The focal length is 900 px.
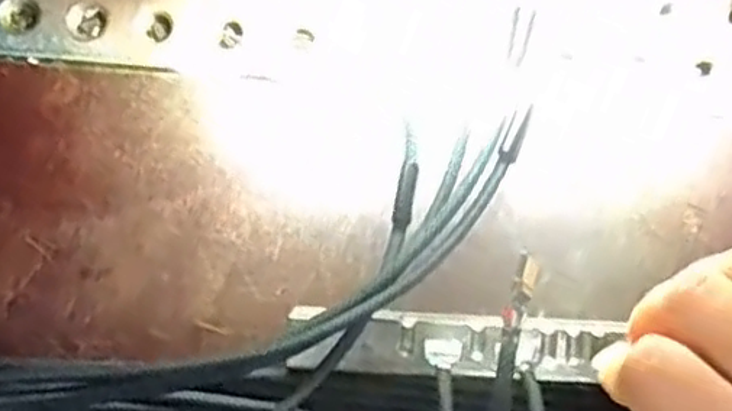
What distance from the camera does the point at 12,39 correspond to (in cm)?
32.0

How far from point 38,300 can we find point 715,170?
0.767 ft

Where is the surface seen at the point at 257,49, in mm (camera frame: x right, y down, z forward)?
(-39, -55, 321)

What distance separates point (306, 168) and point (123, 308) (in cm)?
7.8

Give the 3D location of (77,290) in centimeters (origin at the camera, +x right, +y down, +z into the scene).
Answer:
(-9.7, 2.9, 30.5)

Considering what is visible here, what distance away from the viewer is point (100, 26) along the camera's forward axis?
1.058 feet

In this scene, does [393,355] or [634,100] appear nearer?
[393,355]

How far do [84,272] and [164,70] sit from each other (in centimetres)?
7.6

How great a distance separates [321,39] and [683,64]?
0.13 m

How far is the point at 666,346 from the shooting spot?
0.23 m

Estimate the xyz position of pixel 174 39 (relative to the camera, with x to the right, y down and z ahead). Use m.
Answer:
(-0.068, -0.059, 0.322)

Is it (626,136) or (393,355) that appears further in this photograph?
(626,136)

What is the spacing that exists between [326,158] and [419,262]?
0.196ft

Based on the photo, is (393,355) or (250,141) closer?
(393,355)

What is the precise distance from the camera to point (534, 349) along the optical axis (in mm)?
278

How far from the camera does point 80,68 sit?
31.8cm

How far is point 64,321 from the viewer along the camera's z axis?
0.30 metres

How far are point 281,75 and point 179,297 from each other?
0.280ft

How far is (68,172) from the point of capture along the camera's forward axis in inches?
12.26

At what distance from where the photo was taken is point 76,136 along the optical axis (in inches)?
12.30

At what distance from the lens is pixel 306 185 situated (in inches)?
12.13
